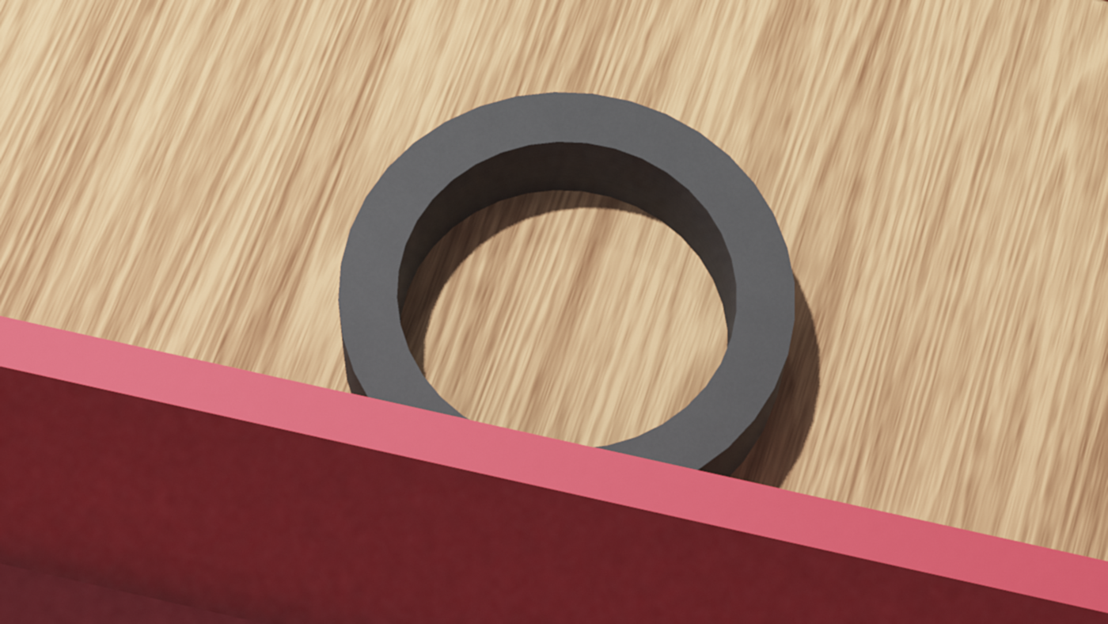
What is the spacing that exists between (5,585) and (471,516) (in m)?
0.14

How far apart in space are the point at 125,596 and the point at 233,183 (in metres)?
0.11

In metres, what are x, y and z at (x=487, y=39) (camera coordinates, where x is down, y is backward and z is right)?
(-0.066, -0.663, -0.016)

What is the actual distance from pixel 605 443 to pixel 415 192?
7.1cm

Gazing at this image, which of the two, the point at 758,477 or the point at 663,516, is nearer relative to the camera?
the point at 663,516

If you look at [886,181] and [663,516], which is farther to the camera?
[886,181]

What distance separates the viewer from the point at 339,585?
55.9 centimetres

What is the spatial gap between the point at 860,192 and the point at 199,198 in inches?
6.17

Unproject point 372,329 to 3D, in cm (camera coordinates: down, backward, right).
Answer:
(0.4, -60.3, -4.0)

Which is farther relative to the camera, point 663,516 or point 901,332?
point 901,332

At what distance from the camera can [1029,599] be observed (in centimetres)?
48.0

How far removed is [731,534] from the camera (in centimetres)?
48.4

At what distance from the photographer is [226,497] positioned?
0.53 m

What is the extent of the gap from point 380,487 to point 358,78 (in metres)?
0.18

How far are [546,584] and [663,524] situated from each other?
0.163ft

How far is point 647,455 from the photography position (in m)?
0.59

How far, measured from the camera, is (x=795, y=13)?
0.67 meters

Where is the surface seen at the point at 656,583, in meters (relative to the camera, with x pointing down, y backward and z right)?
(0.051, -0.515, 0.019)

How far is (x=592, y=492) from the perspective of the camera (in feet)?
1.59

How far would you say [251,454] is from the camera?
50.3 centimetres

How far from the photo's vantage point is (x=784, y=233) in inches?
25.30
